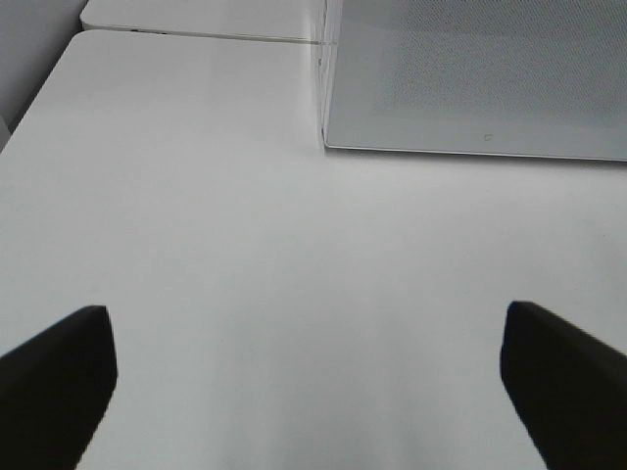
Along the viewing direction, how far away is point (308, 34)? [m] No need to be exact.
=> 0.69m
Less than 0.6m between the lens and point (203, 376)?
=> yep
Need depth of point (360, 168) from the camera. [m] No need to be exact.
=> 0.50m
Compute the depth of point (588, 61) in camera coordinates. [m] No need to be exact.
=> 0.43m
Would point (422, 177) be more than 0.4m from the camera in this shot?
=> yep
whats closer to the camera point (371, 131) or point (192, 407)
=> point (192, 407)
What's the as-the-crow-flies distance from point (203, 376) to point (192, 407)? [m] No need to be exact.
=> 0.02m
